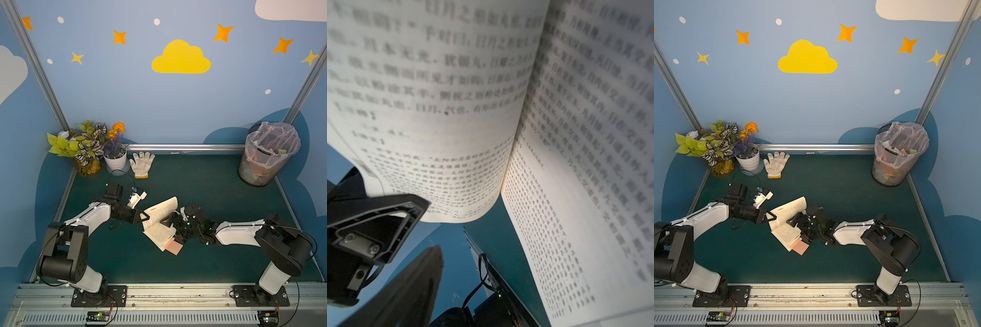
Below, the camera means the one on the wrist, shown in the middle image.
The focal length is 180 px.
How far are the fingers' ends from the printed pages @ column 621, row 141 in millimeters?
Answer:
74
